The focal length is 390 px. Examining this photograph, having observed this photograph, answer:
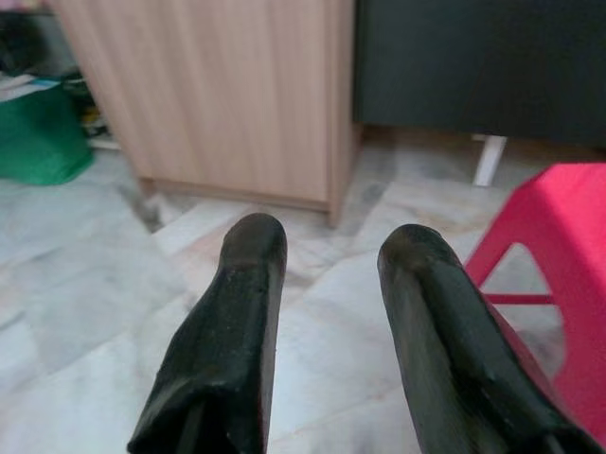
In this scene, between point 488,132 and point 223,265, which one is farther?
point 488,132

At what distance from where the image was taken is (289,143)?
0.848m

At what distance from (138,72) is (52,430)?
722mm

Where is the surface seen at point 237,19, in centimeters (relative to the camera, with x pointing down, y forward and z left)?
(-37.1, 67.8, 11.9)

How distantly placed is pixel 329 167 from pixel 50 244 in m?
0.766

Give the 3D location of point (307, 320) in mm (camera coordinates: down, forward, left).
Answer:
(200, 823, -6)

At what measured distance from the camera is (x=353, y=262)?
92.9 centimetres

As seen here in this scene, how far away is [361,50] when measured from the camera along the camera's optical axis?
82.9 centimetres

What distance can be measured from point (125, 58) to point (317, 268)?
623mm

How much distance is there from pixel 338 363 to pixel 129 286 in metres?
0.520

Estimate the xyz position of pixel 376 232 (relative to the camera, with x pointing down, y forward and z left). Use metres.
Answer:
(0.013, 0.997, -0.187)

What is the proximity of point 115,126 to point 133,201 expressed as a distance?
253 mm

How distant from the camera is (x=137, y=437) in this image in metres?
0.070

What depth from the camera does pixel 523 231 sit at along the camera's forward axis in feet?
1.445

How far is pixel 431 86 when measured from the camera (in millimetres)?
850

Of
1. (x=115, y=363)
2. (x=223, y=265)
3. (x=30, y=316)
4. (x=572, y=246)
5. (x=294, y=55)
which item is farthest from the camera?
(x=30, y=316)

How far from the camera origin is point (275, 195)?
38.34 inches

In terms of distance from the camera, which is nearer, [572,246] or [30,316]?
[572,246]

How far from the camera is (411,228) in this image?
0.327ft

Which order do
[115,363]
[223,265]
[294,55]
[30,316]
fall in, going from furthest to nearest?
1. [30,316]
2. [115,363]
3. [294,55]
4. [223,265]

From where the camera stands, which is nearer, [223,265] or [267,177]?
[223,265]

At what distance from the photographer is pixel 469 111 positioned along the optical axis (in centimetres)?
86.6

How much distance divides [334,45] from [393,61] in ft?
0.705
